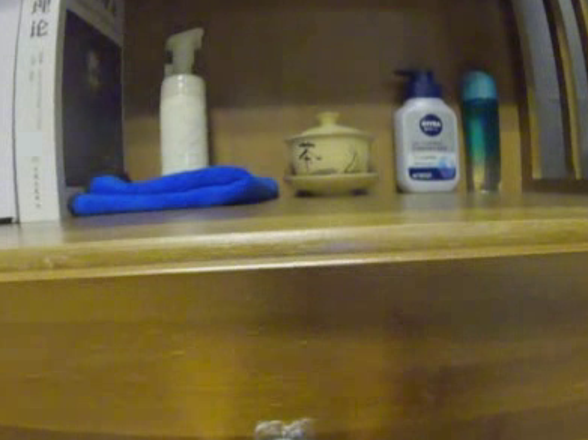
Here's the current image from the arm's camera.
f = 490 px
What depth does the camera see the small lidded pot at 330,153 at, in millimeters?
About 403 mm.
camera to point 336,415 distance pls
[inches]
About 5.0 in.
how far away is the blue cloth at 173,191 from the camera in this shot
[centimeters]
About 33.8 cm.
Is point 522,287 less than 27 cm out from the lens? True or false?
True.
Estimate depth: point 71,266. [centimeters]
About 12.9 cm.
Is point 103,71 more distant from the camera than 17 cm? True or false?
True.
